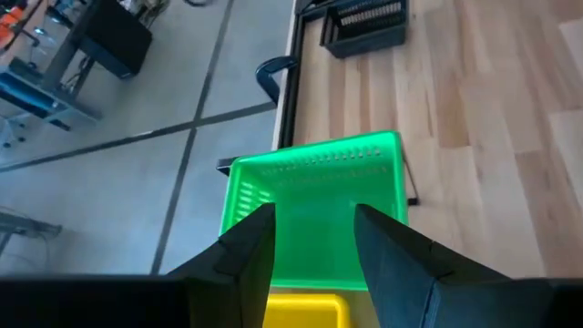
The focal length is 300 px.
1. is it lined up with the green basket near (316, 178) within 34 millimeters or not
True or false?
false
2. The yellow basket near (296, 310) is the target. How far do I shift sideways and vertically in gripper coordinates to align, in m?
left: 0.008 meters, then down: 0.131 meters
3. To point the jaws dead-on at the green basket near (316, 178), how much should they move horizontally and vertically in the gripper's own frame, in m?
right: 0.012 meters, then down: 0.054 meters
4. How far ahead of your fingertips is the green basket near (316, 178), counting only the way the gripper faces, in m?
~0.173 meters
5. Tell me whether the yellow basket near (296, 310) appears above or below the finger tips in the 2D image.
below
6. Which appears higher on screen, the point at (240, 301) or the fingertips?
the fingertips
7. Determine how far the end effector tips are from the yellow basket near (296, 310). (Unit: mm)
~156 millimeters
